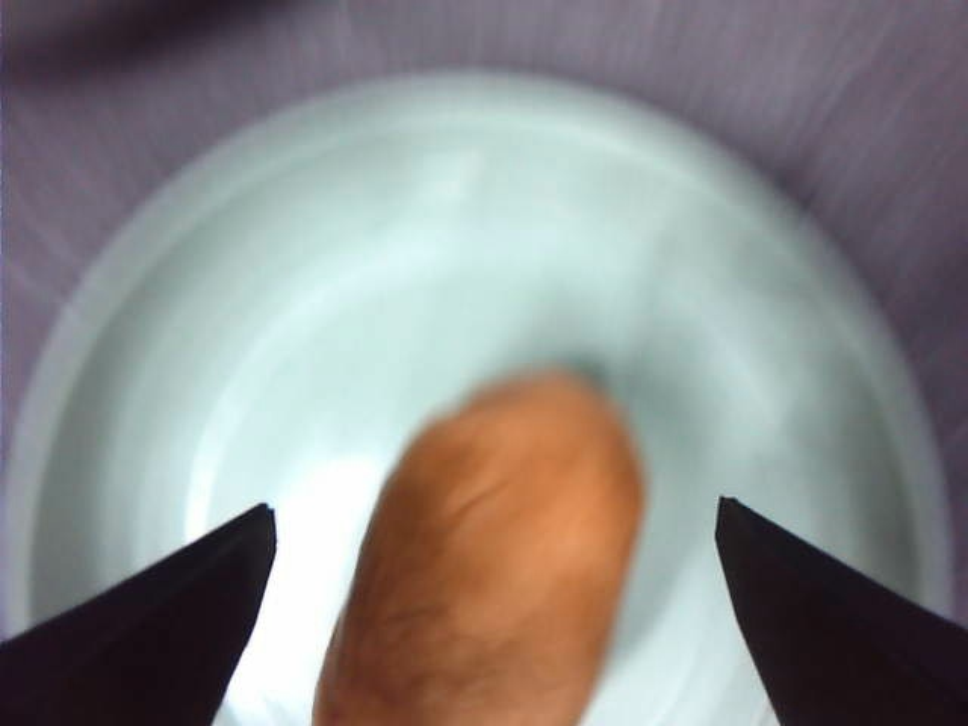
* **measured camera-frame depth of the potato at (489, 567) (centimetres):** 10.3
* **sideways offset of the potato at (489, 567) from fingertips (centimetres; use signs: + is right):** -0.2
